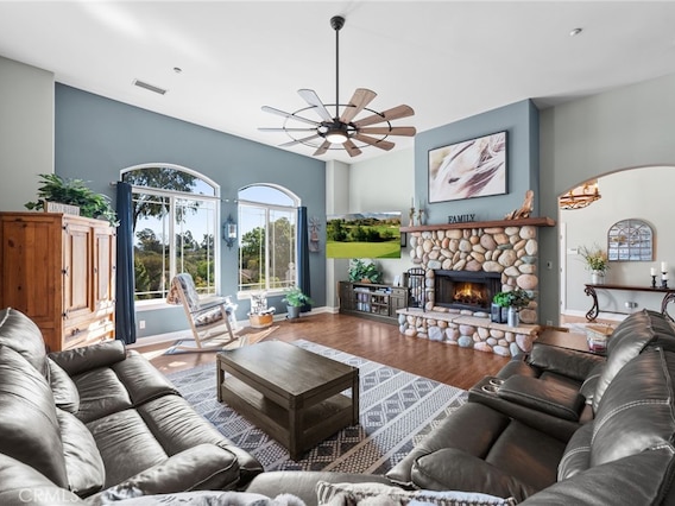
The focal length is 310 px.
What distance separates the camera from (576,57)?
10.4ft

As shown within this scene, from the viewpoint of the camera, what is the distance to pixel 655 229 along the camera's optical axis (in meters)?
5.69

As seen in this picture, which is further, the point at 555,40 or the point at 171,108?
the point at 171,108

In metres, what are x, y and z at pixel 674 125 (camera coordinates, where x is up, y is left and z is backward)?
(1.41, -3.73, -3.46)

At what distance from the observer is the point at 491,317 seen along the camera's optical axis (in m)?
4.24

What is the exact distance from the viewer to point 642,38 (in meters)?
2.88

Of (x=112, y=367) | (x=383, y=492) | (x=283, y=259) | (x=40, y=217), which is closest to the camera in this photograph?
(x=383, y=492)

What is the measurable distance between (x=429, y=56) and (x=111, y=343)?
12.7 ft

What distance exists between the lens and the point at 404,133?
9.13ft

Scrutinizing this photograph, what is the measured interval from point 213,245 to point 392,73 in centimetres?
367

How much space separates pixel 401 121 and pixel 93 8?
12.2 feet

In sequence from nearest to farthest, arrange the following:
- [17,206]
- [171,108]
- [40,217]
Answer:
[40,217] < [17,206] < [171,108]

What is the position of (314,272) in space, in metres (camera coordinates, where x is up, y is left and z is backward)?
(-0.42, 0.49, -6.60)

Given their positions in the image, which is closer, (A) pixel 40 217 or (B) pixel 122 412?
(B) pixel 122 412

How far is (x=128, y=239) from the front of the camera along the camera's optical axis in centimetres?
407

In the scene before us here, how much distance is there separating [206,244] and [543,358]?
469cm

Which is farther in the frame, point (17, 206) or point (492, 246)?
point (492, 246)

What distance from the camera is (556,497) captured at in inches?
23.8

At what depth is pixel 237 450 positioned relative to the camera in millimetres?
1284

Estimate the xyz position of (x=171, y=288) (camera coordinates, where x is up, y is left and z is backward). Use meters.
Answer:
(-0.50, 2.35, -4.41)

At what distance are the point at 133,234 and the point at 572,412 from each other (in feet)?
16.4

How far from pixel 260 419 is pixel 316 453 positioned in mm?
467

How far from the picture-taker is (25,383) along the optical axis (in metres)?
1.15
